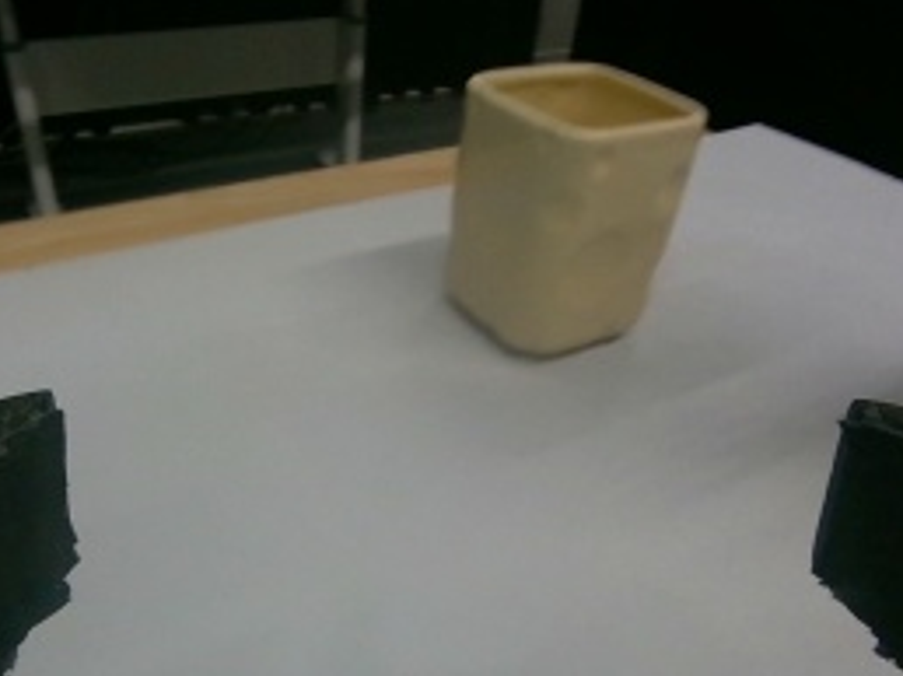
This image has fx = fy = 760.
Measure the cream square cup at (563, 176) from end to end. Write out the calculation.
Real size ≈ 14.2 cm
Edges: (509, 349), (597, 69)
Size in pixels = √((597 - 509)² + (349 - 69)²) = 294 px
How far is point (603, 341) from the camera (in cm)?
38.0
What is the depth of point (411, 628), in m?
0.245
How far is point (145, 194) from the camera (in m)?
1.857
